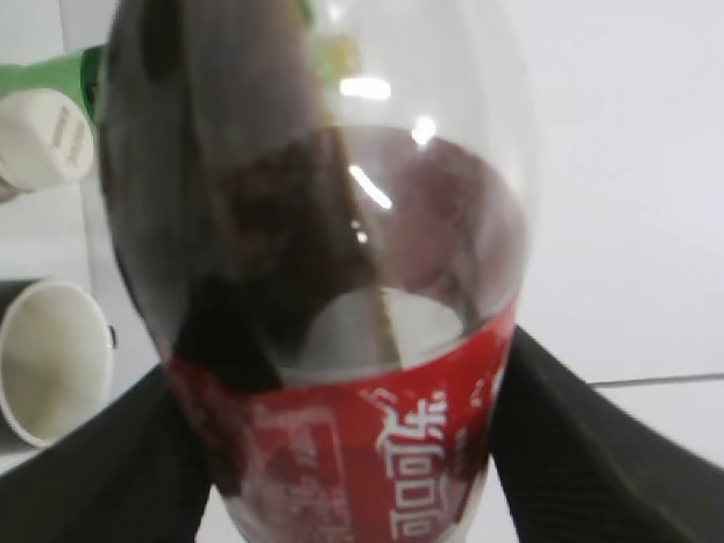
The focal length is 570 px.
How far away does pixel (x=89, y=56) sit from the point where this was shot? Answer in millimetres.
277
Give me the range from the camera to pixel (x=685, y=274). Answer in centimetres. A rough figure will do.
52
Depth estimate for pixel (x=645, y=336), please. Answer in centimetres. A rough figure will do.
52
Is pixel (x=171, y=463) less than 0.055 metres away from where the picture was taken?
no
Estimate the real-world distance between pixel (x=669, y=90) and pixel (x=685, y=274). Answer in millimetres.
164
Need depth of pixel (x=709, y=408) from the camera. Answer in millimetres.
535
